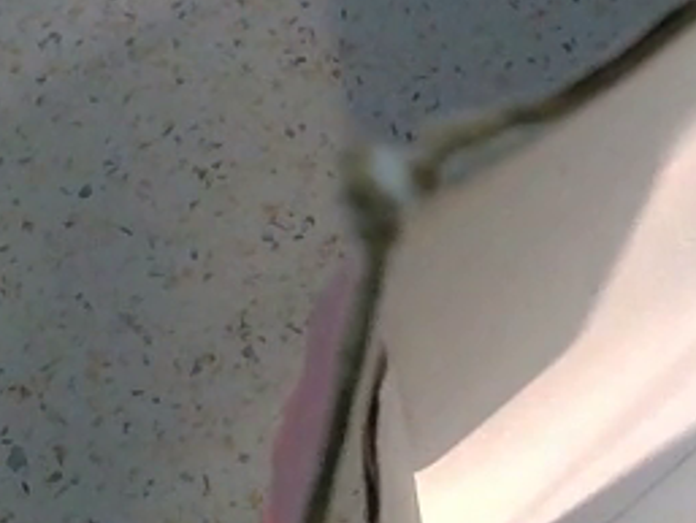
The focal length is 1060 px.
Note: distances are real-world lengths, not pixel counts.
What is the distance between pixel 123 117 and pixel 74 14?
3.3 cm

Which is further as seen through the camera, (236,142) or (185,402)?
(236,142)

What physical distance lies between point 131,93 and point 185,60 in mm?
15

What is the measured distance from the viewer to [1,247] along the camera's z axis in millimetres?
247

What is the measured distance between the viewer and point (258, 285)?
0.24m

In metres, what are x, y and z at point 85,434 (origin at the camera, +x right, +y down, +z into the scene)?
(-0.056, 0.037, 0.230)

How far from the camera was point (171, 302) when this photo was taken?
238 mm

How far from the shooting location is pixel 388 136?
24.7 cm

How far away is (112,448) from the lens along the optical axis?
22.8 centimetres

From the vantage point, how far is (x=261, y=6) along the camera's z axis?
262 mm

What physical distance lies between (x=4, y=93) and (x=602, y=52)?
5.74 inches

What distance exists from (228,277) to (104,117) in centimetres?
5.3

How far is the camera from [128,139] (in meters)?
0.25

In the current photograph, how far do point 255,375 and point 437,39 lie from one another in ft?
0.30

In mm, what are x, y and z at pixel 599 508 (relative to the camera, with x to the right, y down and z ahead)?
(50, 49, 207)

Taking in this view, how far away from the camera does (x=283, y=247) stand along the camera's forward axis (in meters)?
0.24

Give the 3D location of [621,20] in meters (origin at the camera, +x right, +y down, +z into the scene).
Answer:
(0.066, -0.058, 0.251)

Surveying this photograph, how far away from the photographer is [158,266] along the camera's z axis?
241mm

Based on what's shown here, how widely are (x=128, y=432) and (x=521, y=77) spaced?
12.1 cm
